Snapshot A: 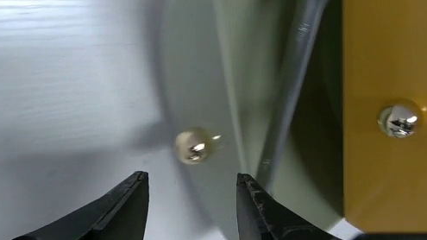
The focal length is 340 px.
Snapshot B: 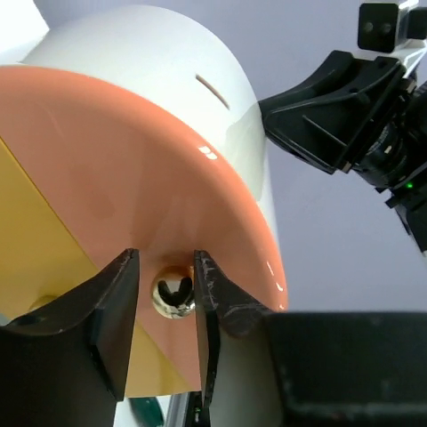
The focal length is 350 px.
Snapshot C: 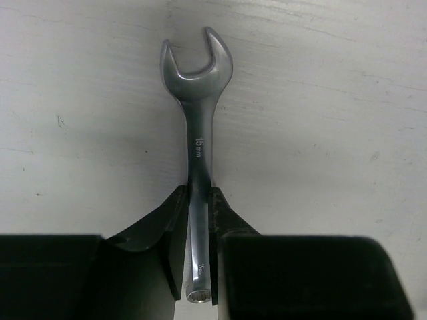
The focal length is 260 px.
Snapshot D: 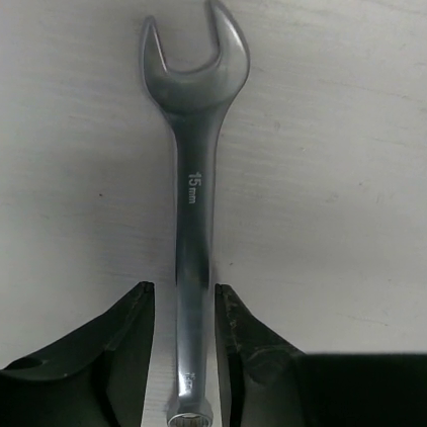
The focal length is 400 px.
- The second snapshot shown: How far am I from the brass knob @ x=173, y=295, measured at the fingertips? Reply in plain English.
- Straight-line range from the fingertips to the brass knob @ x=173, y=295: 1.8 centimetres.
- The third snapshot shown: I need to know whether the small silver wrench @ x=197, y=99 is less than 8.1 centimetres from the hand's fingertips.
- Yes
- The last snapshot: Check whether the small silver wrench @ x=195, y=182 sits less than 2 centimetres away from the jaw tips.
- No
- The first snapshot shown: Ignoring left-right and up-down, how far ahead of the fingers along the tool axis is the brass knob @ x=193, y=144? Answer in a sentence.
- Along the gripper's pointing direction, the brass knob @ x=193, y=144 lies ahead of the fingertips by 4.4 centimetres.
